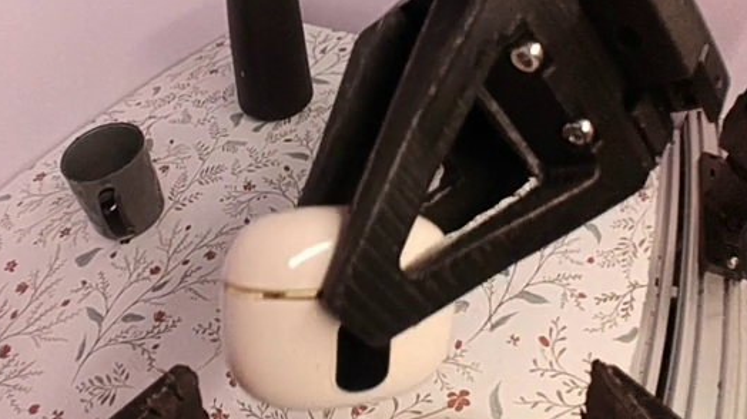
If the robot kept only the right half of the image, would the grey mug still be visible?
no
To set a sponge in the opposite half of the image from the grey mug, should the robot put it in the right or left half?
right
